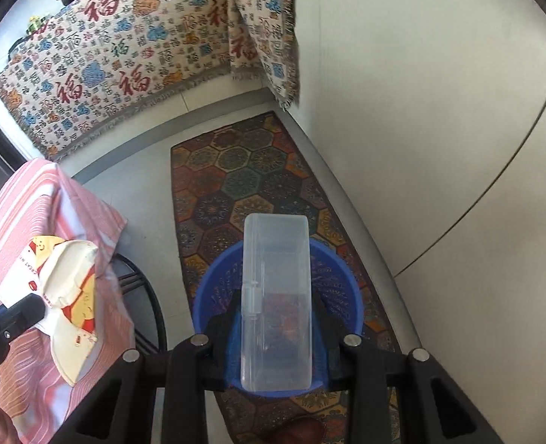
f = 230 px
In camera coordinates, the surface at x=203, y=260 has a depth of 25.3 inches.
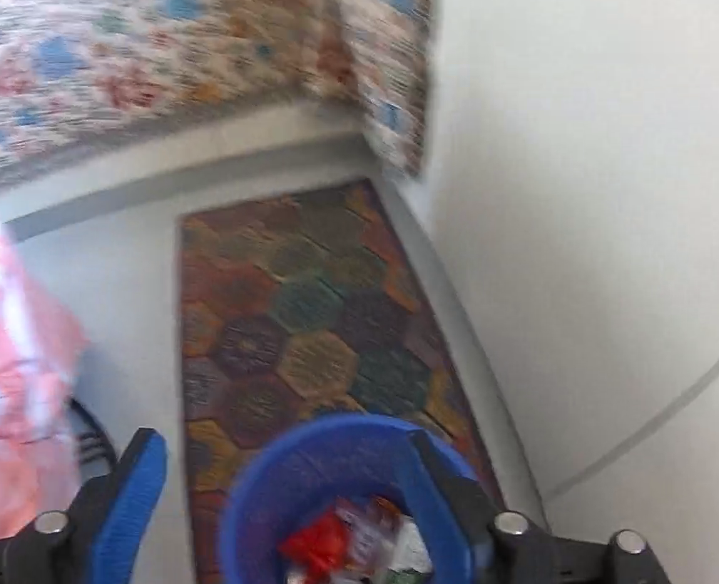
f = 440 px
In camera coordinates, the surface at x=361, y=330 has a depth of 31.1 inches.
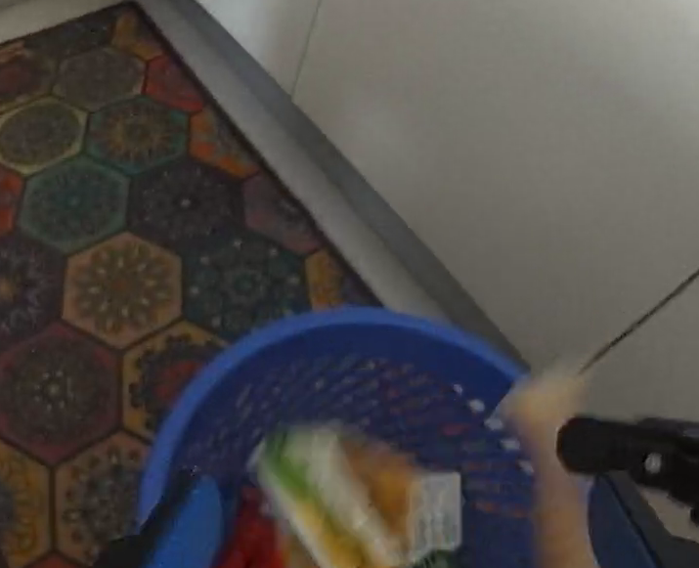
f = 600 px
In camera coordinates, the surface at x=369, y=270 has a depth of 26.1 inches.
